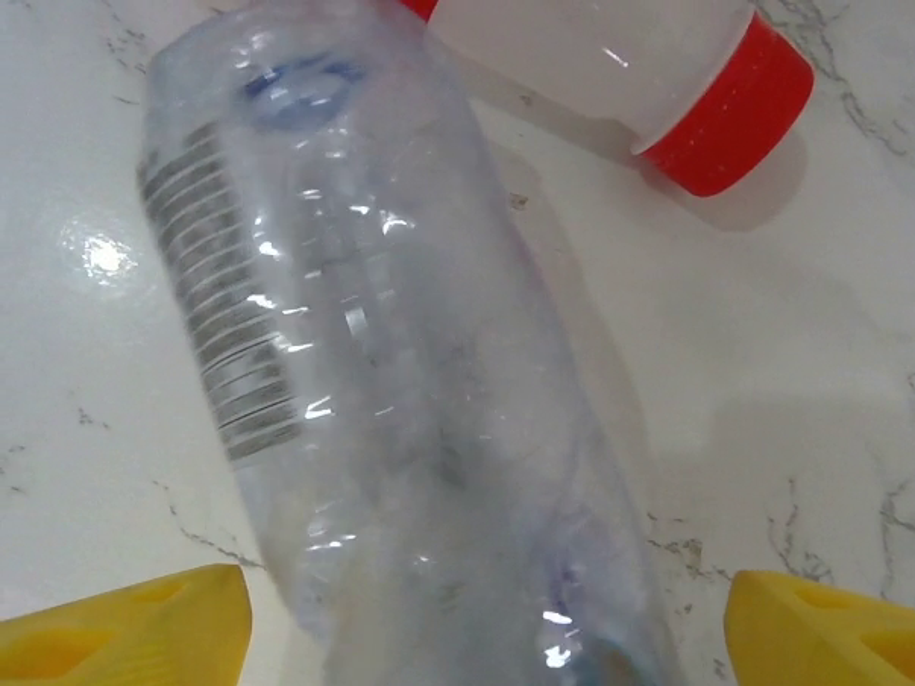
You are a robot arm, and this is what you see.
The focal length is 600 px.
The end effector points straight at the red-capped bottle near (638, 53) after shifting 1.0 inches right and 3.1 inches up.
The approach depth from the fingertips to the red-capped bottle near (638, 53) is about 1.7 inches.
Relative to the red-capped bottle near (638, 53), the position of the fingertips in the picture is lower.
